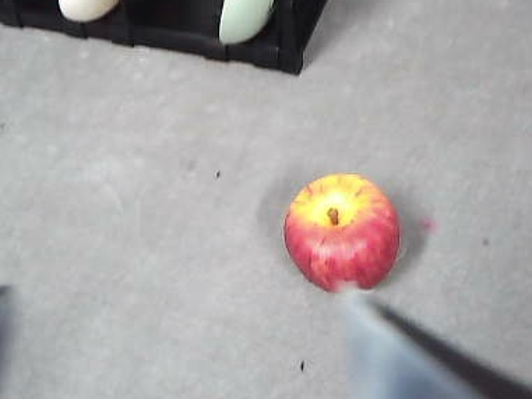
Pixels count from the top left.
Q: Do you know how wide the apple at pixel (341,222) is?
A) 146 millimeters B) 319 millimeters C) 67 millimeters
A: C) 67 millimeters
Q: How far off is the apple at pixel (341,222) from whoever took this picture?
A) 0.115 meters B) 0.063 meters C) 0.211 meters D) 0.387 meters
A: D) 0.387 meters
